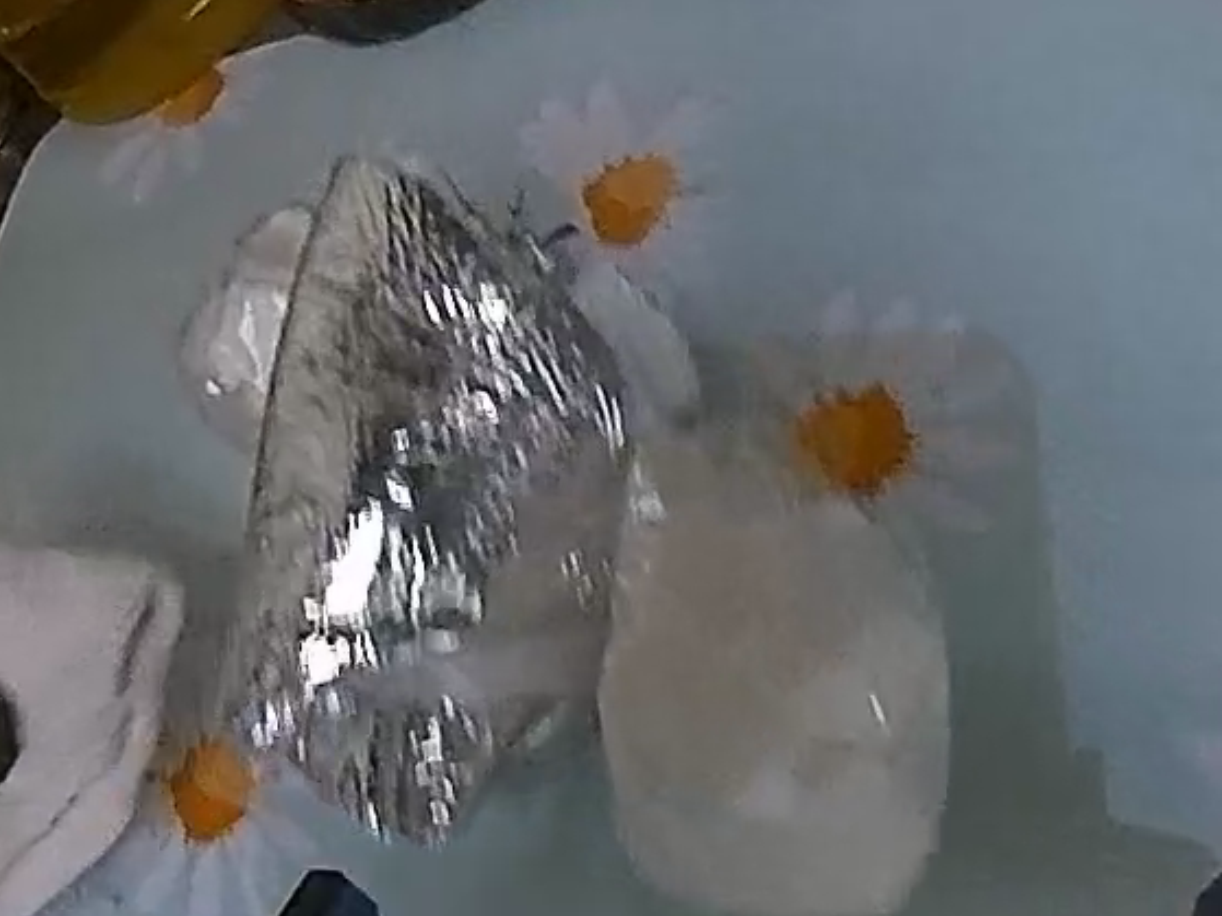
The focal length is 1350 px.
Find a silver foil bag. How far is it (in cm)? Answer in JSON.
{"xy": [418, 608], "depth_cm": 16.4}
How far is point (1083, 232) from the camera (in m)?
0.202
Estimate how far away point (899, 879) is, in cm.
16.1
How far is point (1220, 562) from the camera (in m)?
0.173
